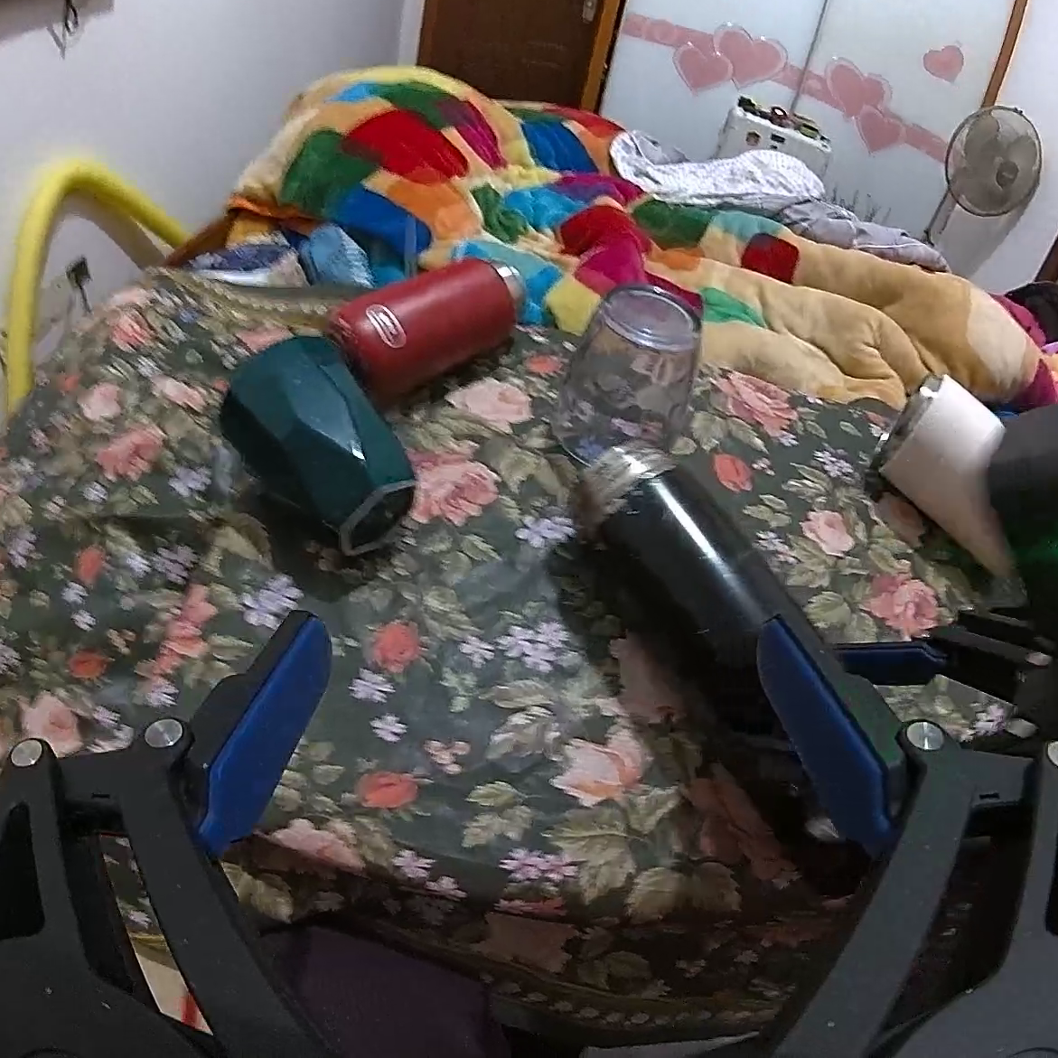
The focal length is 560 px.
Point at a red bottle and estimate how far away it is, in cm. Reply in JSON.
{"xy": [424, 325], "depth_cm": 28.5}
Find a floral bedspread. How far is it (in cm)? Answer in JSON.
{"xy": [514, 794], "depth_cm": 18.4}
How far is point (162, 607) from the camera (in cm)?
25.0
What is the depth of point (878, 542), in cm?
29.3
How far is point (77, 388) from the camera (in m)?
0.311
